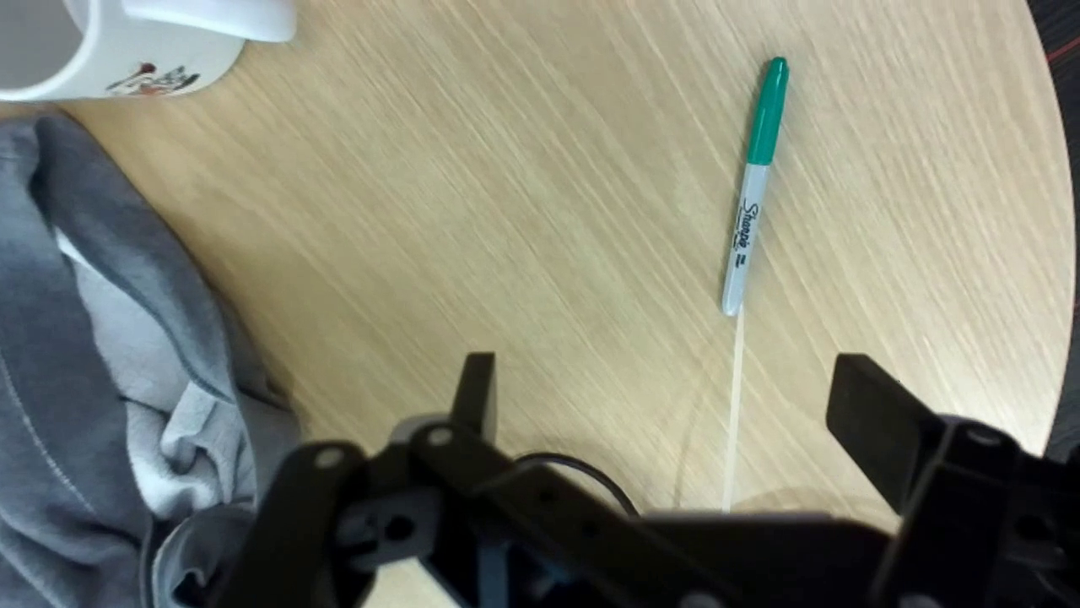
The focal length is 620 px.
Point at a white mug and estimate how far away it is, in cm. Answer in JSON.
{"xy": [84, 47], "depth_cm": 21.1}
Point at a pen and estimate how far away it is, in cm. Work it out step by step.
Pixel: (770, 100)
Endpoints: (728, 314), (779, 57)
Size in the image = sqrt((779 - 728)^2 + (314 - 57)^2) = 262 px
True size: about 13.6 cm
Distance from the camera = focal length * true size / size in the image = 620 * 13.6 / 262 = 32.2 cm
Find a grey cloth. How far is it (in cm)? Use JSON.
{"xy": [148, 429], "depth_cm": 35.8}
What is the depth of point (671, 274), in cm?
35.2
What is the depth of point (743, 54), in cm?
30.7
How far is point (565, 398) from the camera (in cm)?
38.4
